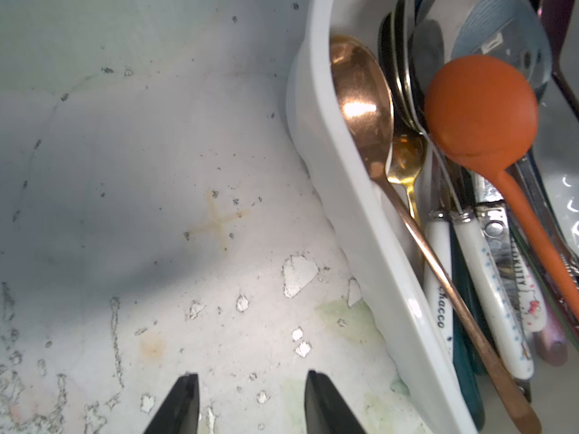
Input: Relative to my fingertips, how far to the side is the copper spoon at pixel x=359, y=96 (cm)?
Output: right 4.1 cm
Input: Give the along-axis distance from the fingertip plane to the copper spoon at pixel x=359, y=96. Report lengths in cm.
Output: 6.3 cm
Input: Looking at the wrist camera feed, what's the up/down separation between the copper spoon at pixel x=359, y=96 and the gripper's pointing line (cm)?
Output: up 6.6 cm
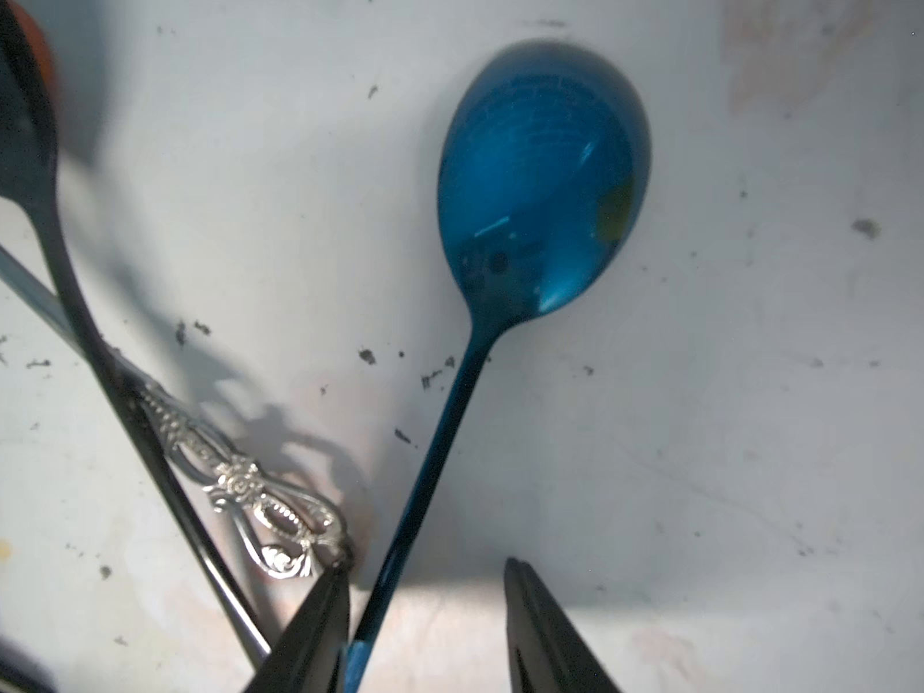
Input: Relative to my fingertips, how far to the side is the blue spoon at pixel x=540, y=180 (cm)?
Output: right 2.3 cm
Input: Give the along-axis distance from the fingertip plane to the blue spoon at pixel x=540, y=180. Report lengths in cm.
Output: 1.3 cm
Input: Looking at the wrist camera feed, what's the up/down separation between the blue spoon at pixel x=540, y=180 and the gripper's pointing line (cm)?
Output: up 8.2 cm
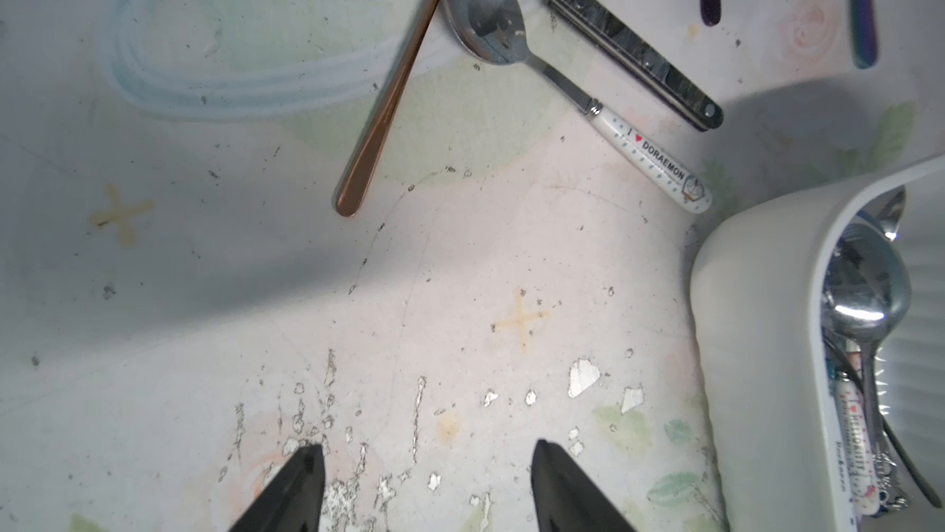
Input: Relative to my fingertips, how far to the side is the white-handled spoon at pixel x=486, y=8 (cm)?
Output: right 2.6 cm
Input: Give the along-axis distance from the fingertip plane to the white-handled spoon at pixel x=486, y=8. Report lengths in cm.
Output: 12.9 cm
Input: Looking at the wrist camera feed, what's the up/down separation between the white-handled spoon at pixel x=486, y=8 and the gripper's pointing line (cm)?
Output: up 10.3 cm
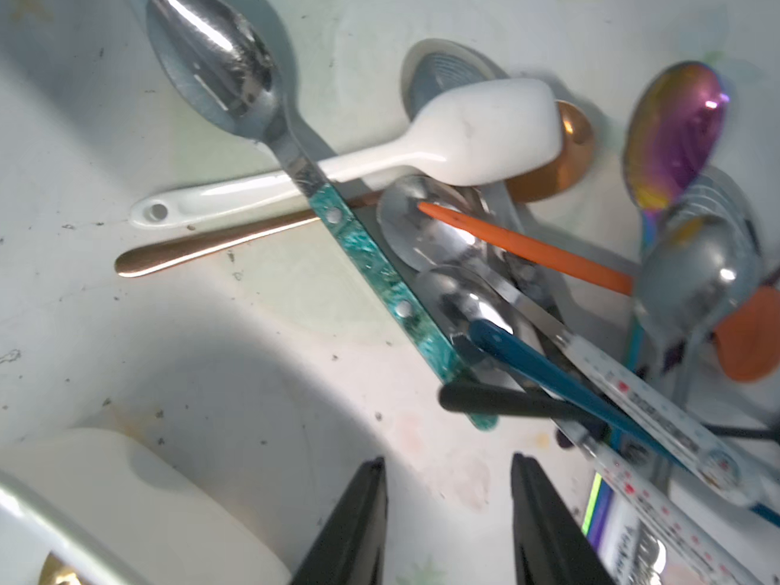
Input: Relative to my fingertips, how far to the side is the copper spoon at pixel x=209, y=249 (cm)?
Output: left 10.3 cm
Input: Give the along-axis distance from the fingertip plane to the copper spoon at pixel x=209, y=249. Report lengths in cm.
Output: 9.6 cm
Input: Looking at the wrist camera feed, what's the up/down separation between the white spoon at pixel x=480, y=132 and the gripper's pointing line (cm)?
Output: up 5.2 cm
